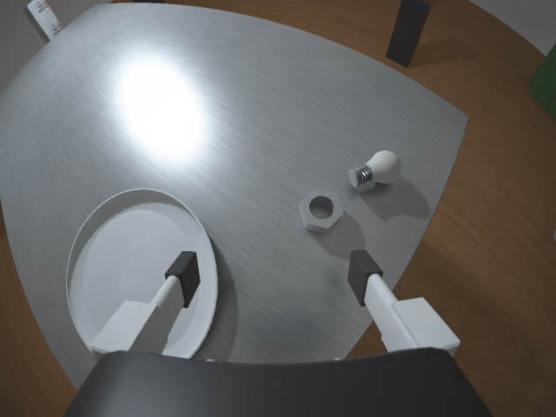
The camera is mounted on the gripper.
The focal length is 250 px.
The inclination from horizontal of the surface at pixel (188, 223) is 20 deg.
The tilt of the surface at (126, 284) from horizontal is 0 deg.
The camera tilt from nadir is 20 deg.
